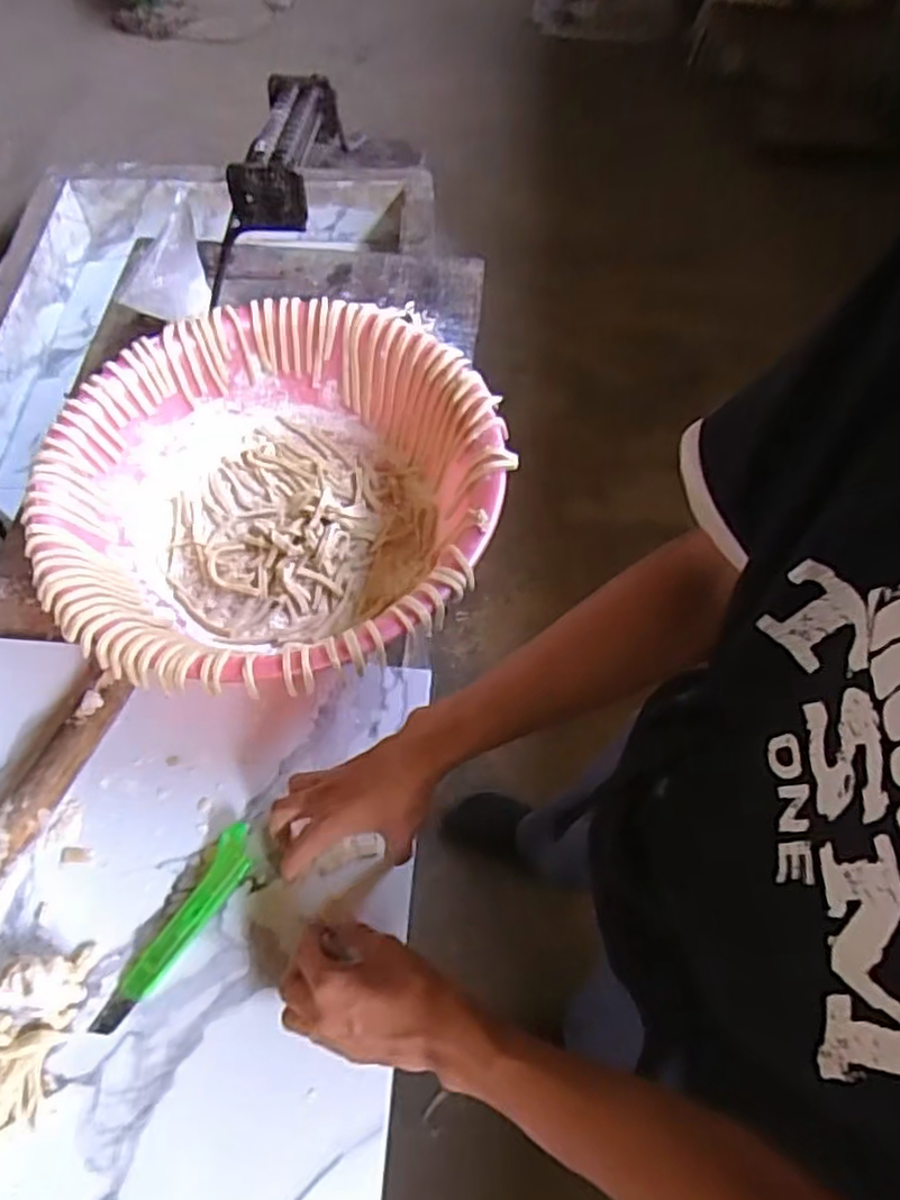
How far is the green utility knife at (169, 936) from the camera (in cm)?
59.2
